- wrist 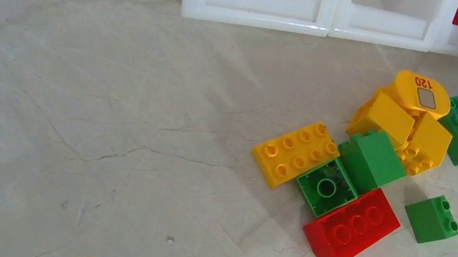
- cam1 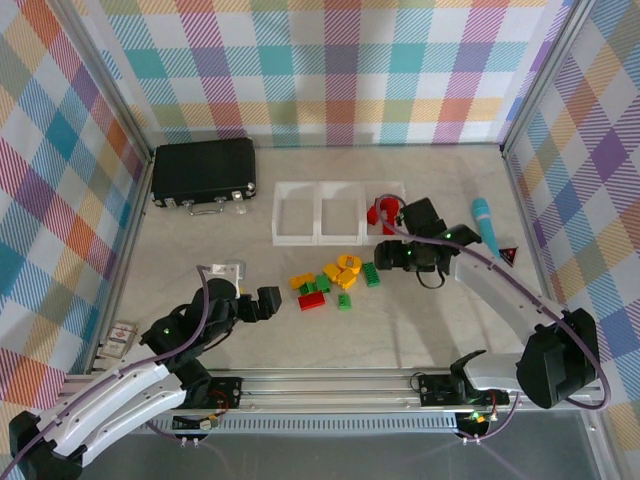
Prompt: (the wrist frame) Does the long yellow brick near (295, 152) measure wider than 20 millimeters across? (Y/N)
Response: Y

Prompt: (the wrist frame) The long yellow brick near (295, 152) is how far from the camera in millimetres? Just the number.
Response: 248

